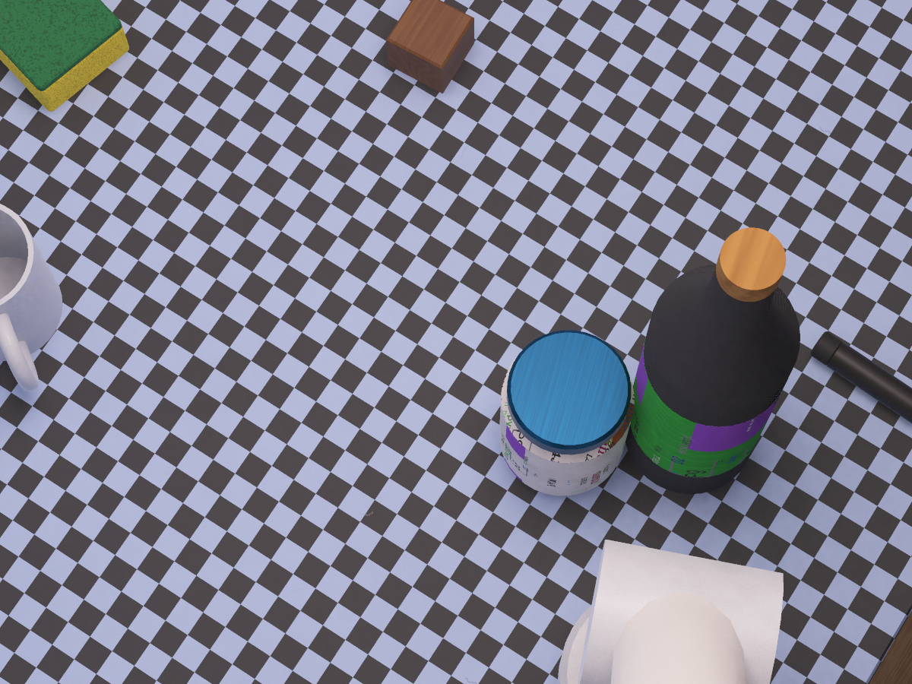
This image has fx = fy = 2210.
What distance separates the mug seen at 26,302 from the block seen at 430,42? approximately 0.29 m
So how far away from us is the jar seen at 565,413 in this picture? approximately 1.18 m
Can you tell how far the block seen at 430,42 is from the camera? approximately 1.32 m
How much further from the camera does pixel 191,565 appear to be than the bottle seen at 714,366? approximately 0.19 m
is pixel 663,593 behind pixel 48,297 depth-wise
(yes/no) no
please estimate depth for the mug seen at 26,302 approximately 1.24 m
